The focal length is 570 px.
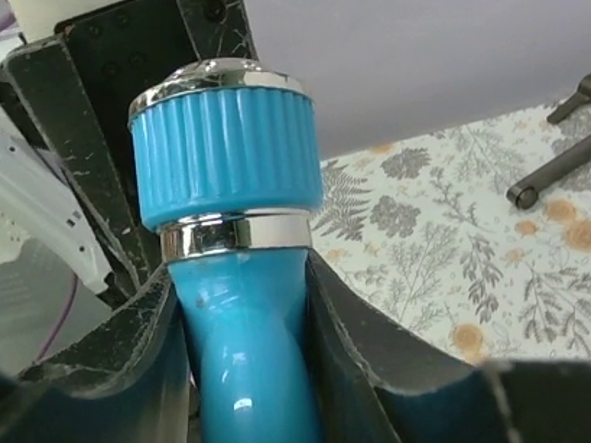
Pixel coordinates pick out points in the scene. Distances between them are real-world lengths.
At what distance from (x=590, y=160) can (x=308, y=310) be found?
0.617 m

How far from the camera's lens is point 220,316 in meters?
0.104

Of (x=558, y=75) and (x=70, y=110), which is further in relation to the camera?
(x=558, y=75)

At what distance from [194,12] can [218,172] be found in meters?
0.101

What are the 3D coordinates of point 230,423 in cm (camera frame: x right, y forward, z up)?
(-1.1, 9.7, -3.4)

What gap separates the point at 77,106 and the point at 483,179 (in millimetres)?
570

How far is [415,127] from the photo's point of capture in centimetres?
82.6

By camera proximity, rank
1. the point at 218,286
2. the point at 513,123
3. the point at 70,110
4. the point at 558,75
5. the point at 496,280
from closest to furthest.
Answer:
the point at 218,286 → the point at 70,110 → the point at 496,280 → the point at 513,123 → the point at 558,75

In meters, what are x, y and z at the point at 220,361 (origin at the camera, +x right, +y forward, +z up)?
(-0.013, 0.101, -0.025)

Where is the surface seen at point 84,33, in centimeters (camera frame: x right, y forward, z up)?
(-7.2, 18.5, 6.4)

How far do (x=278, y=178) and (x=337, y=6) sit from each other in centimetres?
64.1

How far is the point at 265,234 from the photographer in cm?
11.0

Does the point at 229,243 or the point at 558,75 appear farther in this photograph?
the point at 558,75

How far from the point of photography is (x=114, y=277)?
20.82 inches

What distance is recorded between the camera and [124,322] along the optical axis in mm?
94

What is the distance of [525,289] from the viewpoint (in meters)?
0.560

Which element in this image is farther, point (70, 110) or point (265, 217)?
point (70, 110)

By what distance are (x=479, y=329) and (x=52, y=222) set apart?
16.29 inches

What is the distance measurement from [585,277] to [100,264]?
45.7 cm

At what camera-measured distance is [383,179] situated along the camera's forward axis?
72.7cm

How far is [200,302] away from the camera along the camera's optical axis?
10.7cm

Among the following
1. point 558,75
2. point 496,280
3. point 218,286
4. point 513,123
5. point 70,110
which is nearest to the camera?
point 218,286

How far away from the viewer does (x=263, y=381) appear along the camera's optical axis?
0.325ft
